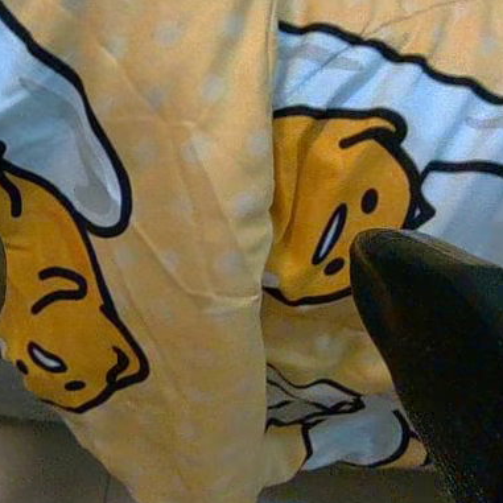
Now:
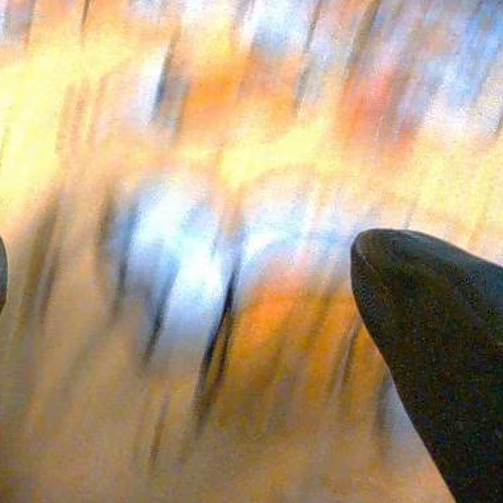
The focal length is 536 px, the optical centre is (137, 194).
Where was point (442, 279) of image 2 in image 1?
on the gripper
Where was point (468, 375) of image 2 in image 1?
on the gripper
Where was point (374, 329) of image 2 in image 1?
on the gripper
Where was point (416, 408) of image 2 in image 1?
on the gripper
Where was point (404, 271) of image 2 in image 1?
on the gripper
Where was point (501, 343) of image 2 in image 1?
on the gripper
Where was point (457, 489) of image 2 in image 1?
on the gripper
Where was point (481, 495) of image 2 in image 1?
on the gripper
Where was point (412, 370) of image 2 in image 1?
on the gripper
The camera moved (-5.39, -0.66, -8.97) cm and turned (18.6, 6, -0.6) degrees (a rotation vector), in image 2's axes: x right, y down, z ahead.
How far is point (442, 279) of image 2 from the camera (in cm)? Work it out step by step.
Match in image 1: it moves with the camera, so can't triangulate
Depth ~ 7.8 cm
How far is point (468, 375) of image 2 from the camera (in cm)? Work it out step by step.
Match in image 1: it moves with the camera, so can't triangulate
Depth ~ 7.3 cm
